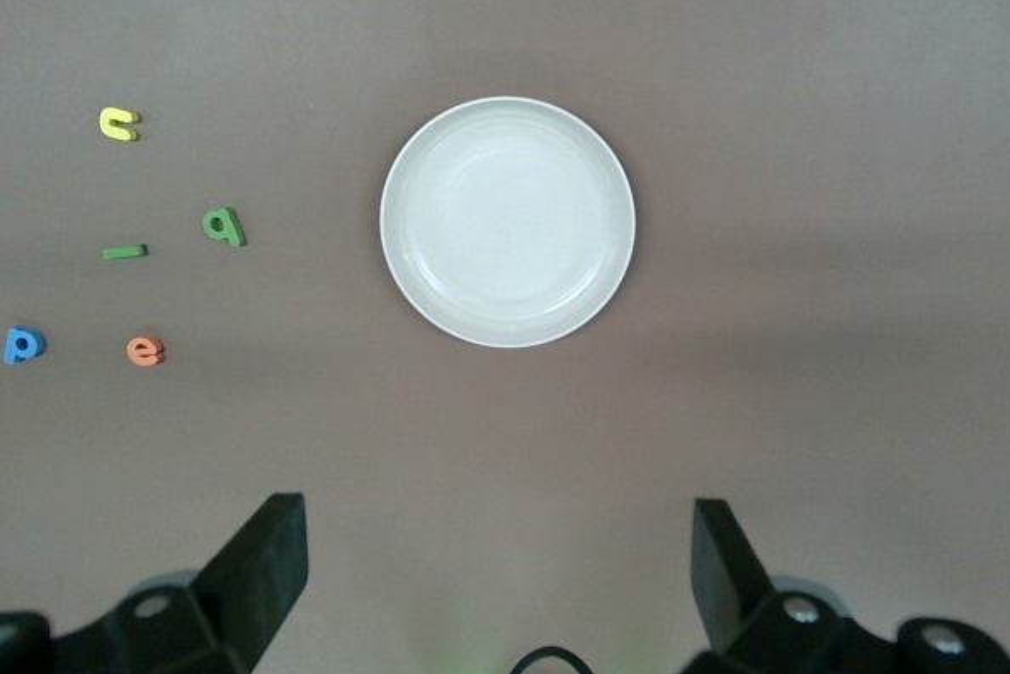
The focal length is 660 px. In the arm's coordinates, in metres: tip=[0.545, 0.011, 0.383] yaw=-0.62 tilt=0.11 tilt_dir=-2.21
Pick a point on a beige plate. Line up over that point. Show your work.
Beige plate: at (507, 223)
Spot straight below the gripper: (531, 239)
Error right in the image ~ -0.018 m
Error up in the image ~ 0.013 m
Image right, in the arm's axes = (cos(yaw), sin(yaw)) = (cos(-0.62), sin(-0.62)) = (0.814, -0.581)
Image up, in the arm's axes = (-sin(yaw), cos(yaw)) = (0.581, 0.814)
Move = error right * image right + error up * image up = -0.018 * (0.814, -0.581) + 0.013 * (0.581, 0.814) = (-0.007, 0.021) m
Target = tip + move = (0.545, 0.011) + (-0.007, 0.021) = (0.538, 0.032) m
Length of the move = sqrt((-0.007)**2 + 0.021**2) = 0.022 m
Lined up to begin with (within 0.02 m)? 0.022 >= 0.02, so no
